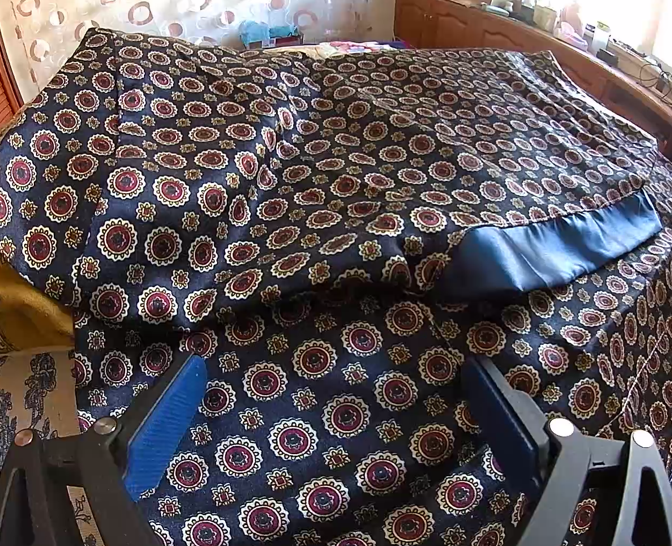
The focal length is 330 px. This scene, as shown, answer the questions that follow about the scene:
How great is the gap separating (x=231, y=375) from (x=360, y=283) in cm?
5.9

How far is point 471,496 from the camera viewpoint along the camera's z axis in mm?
81

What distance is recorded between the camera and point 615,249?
141mm

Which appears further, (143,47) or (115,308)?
(143,47)

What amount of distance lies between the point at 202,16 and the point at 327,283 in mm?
1990

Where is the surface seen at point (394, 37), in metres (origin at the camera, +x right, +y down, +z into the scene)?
(0.402, -1.613, 1.830)

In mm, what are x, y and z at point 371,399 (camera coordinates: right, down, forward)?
(12, 44, 108)

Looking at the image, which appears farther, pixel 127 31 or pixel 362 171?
pixel 127 31

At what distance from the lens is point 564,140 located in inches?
8.46

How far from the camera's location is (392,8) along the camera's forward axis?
65.07 inches

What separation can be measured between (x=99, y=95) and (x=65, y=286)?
103mm

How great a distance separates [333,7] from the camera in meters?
1.531

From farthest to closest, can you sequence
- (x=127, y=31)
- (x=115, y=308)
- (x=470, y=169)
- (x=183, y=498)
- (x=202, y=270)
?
(x=127, y=31) → (x=470, y=169) → (x=202, y=270) → (x=115, y=308) → (x=183, y=498)

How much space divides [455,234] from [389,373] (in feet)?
0.200

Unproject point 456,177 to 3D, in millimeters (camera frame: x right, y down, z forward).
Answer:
(66, -52, 167)

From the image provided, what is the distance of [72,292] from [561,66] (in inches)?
62.96

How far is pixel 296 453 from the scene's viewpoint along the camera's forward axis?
0.096m

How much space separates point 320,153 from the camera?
0.188 m

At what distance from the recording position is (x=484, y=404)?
0.284 ft

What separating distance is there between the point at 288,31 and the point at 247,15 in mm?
268

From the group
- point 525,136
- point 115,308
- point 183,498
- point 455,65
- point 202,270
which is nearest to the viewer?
point 183,498

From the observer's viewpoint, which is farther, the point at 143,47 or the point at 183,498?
the point at 143,47

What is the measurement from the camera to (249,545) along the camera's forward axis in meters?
0.075
